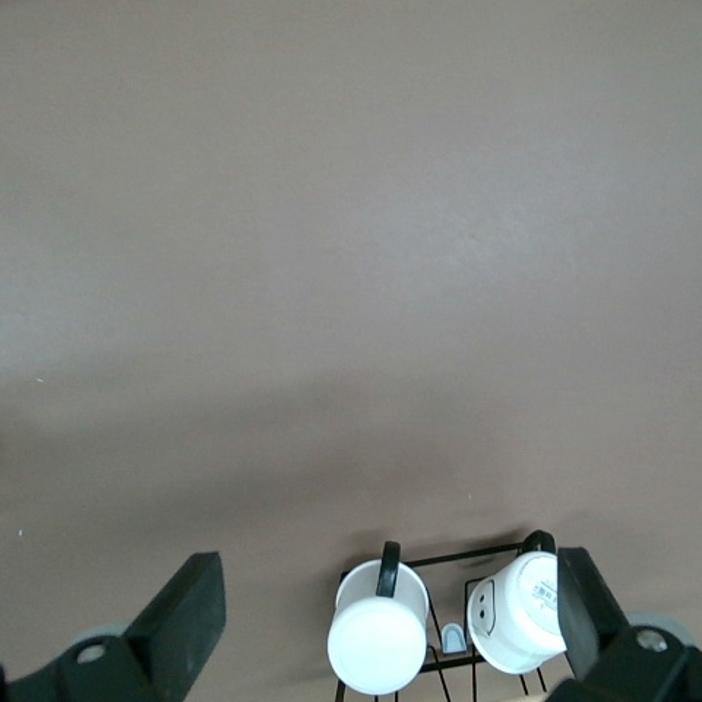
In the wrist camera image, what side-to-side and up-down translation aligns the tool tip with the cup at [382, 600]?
left: 1.1 inches, then down: 7.7 inches
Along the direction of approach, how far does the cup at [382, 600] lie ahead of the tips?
12.3 inches
